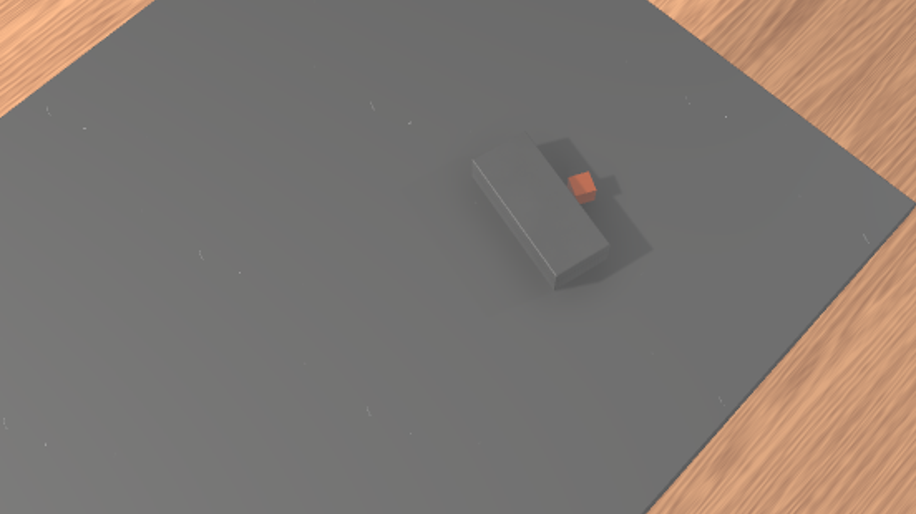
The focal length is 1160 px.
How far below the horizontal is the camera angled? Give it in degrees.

66 degrees

